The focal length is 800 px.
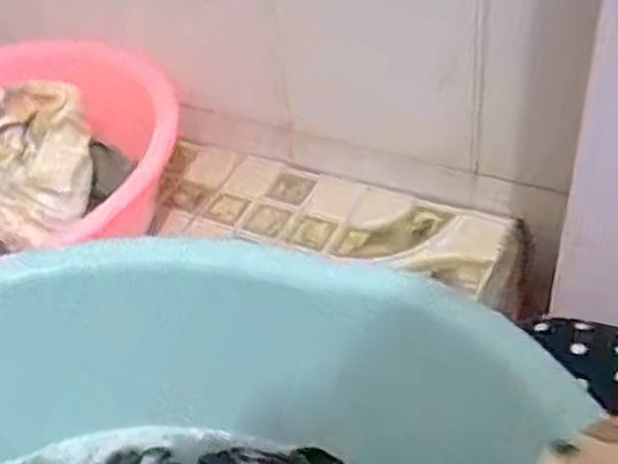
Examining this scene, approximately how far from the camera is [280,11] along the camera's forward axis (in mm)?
795

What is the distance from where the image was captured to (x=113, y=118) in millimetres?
810

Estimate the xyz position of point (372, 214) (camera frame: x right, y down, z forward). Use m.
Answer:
(0.068, -0.019, 0.860)

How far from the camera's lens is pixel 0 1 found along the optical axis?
92.6cm

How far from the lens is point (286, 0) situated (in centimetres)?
78.4

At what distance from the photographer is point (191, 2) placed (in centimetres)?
81.9

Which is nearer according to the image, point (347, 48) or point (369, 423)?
point (369, 423)

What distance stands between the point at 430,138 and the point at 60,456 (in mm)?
433

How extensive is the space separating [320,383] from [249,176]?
1.413ft

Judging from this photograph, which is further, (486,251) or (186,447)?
(486,251)

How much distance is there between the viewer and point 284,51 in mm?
828

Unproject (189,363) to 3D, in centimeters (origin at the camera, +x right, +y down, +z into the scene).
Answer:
(-7.9, 8.7, 52.9)

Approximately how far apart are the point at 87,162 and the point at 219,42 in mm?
188

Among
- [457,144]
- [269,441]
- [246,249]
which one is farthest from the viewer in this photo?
[457,144]

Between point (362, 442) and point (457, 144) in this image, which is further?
point (457, 144)

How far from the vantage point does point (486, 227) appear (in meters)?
0.782

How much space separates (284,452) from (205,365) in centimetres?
7.9

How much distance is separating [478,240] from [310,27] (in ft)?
0.879

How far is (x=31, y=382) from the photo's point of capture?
1.733 ft

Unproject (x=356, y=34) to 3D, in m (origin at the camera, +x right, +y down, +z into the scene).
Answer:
(0.046, -0.192, 0.783)

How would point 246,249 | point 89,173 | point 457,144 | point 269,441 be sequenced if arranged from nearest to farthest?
point 246,249, point 269,441, point 457,144, point 89,173

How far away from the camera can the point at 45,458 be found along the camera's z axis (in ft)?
1.789

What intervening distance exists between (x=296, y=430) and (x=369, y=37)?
408 mm
